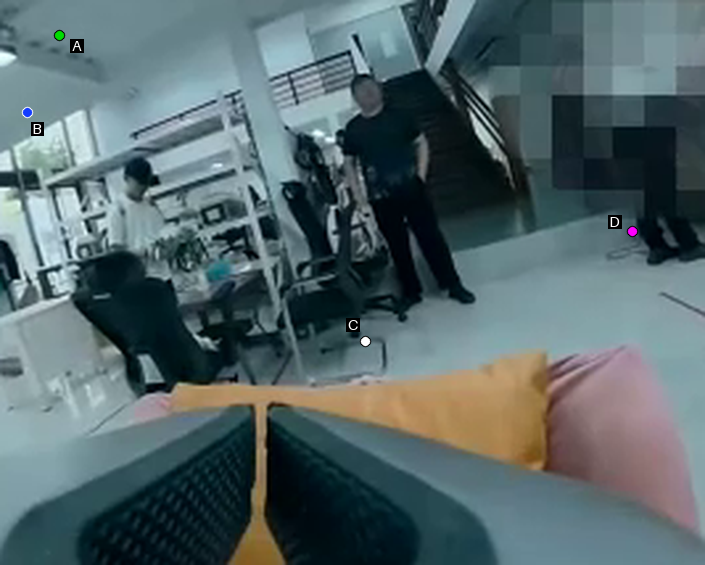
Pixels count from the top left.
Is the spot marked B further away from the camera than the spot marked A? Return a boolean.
true
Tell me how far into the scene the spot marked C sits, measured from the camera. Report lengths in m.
approx. 2.81 m
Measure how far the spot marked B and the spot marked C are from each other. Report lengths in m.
approx. 4.03 m
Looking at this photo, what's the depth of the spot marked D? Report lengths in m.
approx. 3.15 m
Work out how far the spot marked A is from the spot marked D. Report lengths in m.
approx. 4.96 m
